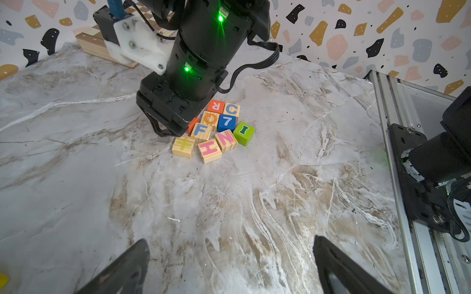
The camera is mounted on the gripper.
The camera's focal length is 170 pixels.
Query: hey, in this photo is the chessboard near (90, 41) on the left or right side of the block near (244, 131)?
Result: Left
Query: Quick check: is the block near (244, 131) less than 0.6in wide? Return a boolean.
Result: False
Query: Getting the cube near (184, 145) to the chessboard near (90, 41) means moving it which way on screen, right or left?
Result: Left
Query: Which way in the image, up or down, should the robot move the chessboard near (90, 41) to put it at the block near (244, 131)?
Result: Down
